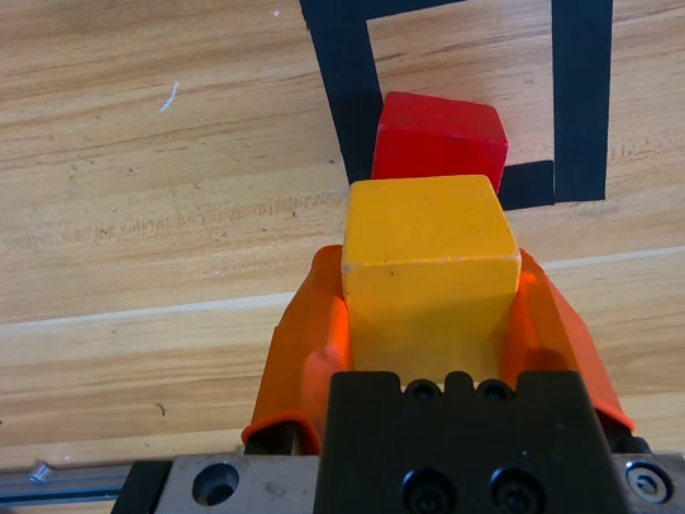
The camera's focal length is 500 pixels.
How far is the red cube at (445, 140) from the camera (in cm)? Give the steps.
Actual span ~ 3.9 cm
Endpoints: (378, 134), (507, 147)
Apparent span = sqrt((507 - 378)**2 + (147 - 134)**2) = 130 px
Distance = focal length * actual span / apparent span = 500 * 3.9 / 130 = 15.0 cm
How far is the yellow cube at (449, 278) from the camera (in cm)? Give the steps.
Actual span ~ 4.1 cm
Endpoints: (344, 282), (518, 276)
Apparent span = sqrt((518 - 344)**2 + (282 - 276)**2) = 174 px
Distance = focal length * actual span / apparent span = 500 * 4.1 / 174 = 11.8 cm
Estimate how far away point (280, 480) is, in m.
0.077
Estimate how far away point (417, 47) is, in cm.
17.3
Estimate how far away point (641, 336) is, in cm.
23.6
